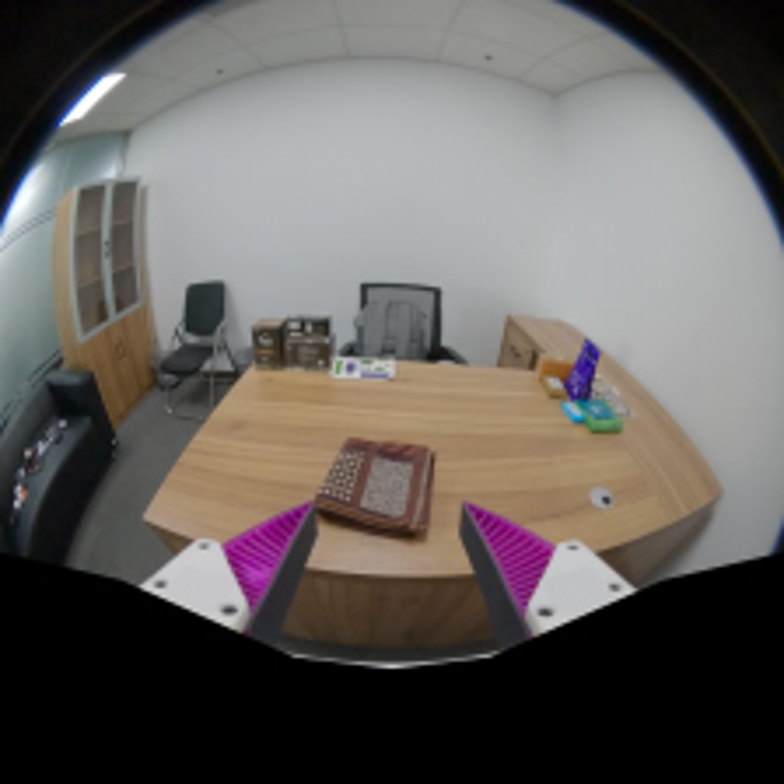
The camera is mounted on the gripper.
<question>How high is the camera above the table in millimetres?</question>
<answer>437</answer>
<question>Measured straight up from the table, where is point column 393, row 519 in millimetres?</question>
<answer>29</answer>
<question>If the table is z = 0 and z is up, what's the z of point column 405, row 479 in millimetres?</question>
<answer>40</answer>
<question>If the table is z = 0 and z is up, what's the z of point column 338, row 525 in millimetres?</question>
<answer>0</answer>
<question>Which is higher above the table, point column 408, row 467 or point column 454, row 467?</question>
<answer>point column 408, row 467</answer>
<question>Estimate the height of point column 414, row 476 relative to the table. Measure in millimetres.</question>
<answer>43</answer>
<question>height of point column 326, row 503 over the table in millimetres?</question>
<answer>35</answer>
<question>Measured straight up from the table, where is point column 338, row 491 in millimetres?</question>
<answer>40</answer>
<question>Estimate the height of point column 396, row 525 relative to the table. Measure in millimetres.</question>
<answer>28</answer>
